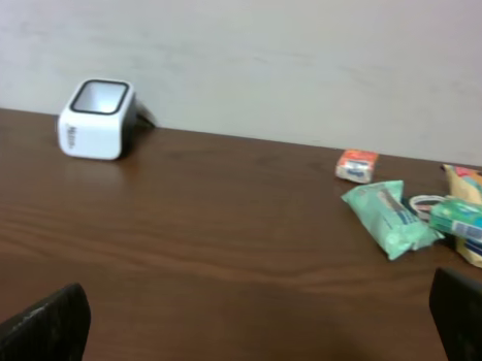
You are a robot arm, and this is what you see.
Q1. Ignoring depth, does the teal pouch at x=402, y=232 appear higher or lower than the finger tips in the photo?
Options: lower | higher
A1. higher

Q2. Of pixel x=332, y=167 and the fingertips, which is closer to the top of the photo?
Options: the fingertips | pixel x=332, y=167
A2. pixel x=332, y=167

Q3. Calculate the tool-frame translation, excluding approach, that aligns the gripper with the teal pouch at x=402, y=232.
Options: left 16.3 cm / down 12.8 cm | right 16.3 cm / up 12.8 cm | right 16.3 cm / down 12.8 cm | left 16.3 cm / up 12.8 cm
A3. right 16.3 cm / down 12.8 cm

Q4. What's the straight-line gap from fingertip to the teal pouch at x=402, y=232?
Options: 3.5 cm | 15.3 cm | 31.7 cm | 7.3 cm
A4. 31.7 cm

